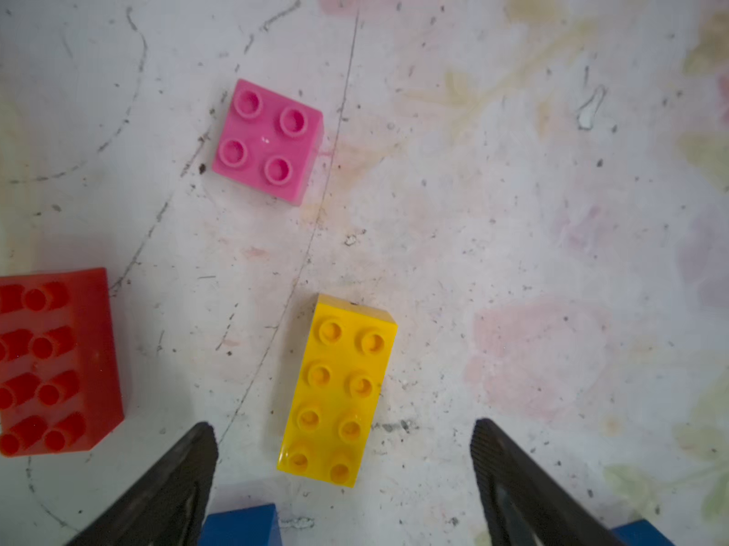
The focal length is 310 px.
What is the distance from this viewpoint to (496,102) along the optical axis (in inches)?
5.19

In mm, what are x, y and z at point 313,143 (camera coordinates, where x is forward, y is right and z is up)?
(107, -18, 43)

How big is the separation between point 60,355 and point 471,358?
16.3 centimetres

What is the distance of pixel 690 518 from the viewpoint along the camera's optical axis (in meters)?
0.16

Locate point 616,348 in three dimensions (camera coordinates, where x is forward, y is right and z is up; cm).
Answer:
(14.9, 11.5, -3.2)

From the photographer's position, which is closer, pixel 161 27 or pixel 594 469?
pixel 161 27

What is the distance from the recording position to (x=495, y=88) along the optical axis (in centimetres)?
13.1

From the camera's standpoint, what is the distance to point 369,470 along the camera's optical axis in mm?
143

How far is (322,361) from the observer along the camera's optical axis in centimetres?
11.5

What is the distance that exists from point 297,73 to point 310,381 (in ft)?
0.37

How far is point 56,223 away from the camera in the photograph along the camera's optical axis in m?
0.12

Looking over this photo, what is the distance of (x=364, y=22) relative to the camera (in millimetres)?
123

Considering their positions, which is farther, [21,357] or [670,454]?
[670,454]

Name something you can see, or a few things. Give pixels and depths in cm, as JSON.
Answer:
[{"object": "oblong yellow brick", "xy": [338, 387], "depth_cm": 11.8}, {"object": "pink square brick", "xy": [268, 141], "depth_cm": 10.6}, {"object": "red oblong brick", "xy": [50, 359], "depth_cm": 10.2}]

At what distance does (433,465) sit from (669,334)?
12.2 cm

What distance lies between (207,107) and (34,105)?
0.07 m

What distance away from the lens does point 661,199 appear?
144 millimetres
